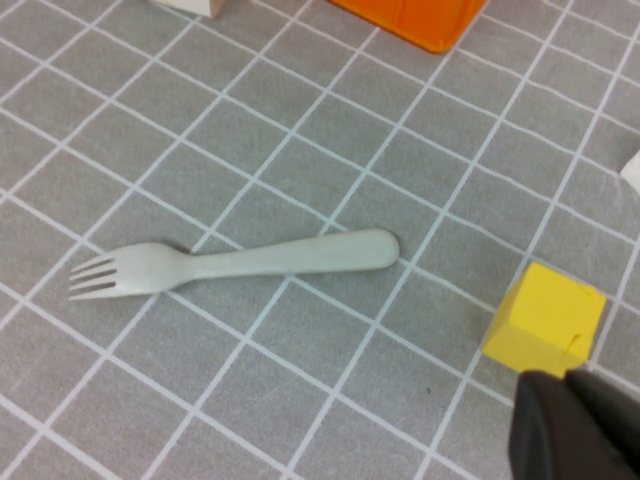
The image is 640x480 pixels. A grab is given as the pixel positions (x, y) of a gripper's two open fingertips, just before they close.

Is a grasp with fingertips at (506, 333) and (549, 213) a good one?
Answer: No

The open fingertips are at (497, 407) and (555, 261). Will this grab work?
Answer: Yes

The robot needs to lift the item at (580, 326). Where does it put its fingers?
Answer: [[473, 302], [593, 361]]

